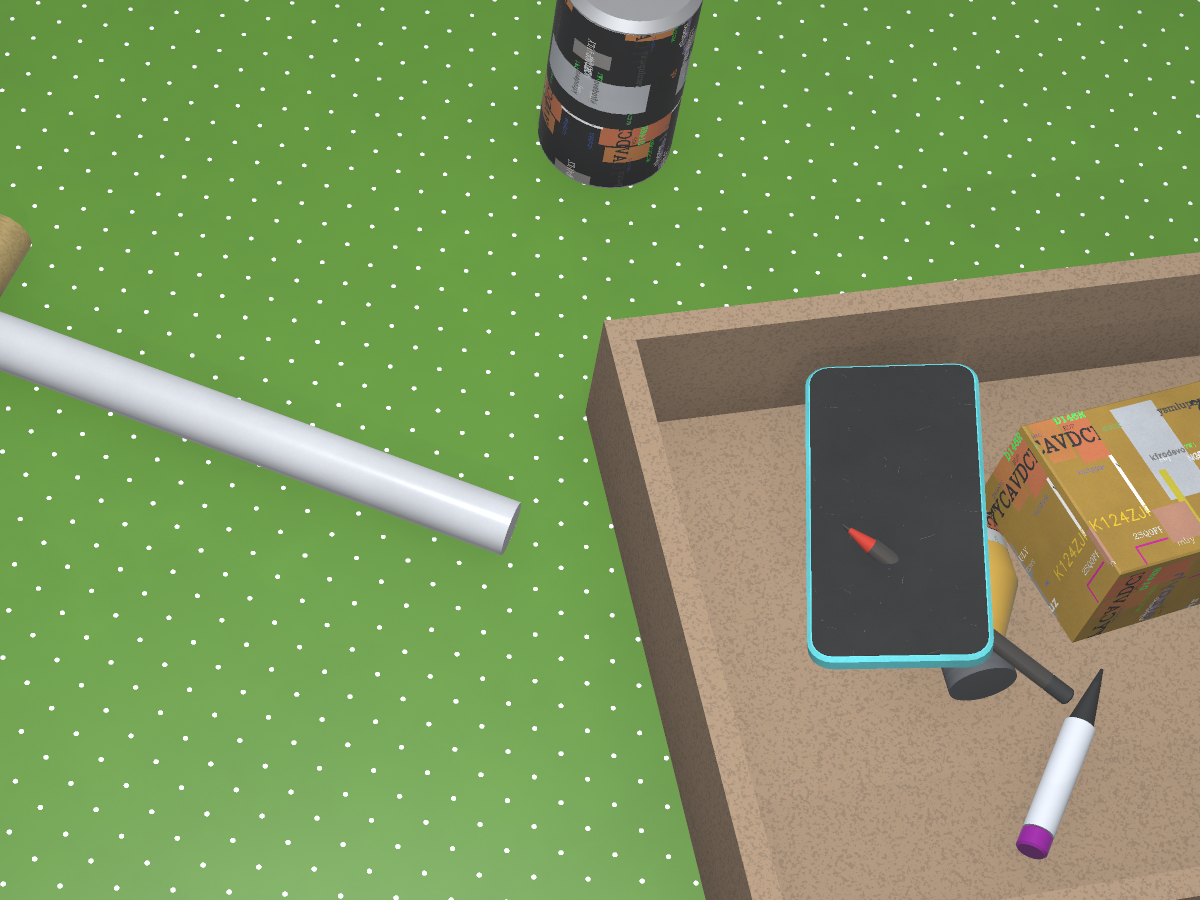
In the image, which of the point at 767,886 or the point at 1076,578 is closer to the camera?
the point at 767,886

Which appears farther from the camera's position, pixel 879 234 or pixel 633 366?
pixel 879 234

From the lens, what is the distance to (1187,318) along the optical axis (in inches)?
48.41

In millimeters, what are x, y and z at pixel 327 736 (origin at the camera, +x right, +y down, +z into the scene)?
(-115, 121, 1110)

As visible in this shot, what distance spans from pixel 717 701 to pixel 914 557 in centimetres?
11.0

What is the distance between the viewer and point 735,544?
3.866 feet

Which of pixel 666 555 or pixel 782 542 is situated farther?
pixel 782 542

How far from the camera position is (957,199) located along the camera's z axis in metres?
1.30

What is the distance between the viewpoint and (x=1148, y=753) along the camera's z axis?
114.6 cm

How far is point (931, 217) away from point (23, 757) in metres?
0.51

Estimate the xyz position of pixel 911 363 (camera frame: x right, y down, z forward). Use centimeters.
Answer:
(14.3, -4.0, 121.1)

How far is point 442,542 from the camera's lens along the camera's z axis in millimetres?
1165

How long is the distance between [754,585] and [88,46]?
1.404ft

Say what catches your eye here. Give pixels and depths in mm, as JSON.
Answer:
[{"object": "phone", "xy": [906, 499], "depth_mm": 1117}]

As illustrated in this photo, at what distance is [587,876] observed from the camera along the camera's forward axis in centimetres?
109.0

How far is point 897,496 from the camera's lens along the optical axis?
1118 millimetres

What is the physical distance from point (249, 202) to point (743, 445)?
263 millimetres

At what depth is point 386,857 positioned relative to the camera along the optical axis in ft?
3.56
